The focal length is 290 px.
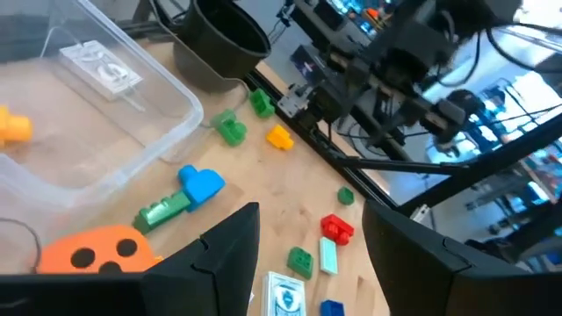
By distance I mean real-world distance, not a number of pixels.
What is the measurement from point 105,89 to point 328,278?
0.473 metres

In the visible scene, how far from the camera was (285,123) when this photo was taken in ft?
2.359

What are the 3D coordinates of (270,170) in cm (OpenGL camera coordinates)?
(-2.5, -2.0, -57.4)

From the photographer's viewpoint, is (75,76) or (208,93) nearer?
(75,76)

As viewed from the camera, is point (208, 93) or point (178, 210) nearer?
point (178, 210)

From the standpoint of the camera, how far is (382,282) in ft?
0.292

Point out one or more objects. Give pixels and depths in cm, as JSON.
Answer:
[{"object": "orange die", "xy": [97, 250], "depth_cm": 23.3}]

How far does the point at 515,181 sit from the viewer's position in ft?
13.236

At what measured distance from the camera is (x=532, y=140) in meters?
0.577

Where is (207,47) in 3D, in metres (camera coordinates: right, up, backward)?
(-0.129, 0.192, -0.482)

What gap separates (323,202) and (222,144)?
0.838 ft

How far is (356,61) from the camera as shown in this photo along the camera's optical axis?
354 mm

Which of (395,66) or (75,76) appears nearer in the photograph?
(395,66)

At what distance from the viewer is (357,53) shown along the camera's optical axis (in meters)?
0.357

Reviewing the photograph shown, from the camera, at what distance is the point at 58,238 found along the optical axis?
286 mm

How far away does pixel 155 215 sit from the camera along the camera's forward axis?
337 mm

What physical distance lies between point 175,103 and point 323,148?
0.464m

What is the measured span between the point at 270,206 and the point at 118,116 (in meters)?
0.285
